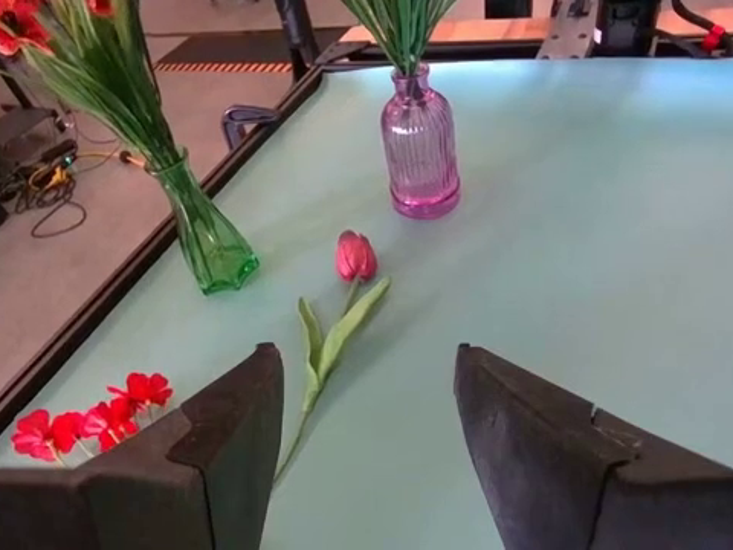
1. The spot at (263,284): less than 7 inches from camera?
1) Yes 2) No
2)
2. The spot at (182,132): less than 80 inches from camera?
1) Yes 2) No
2)
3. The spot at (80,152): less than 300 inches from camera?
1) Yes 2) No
1)
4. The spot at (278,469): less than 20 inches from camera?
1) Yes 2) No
1)
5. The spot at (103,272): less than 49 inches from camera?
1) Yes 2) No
2)
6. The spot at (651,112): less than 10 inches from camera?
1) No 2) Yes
1)
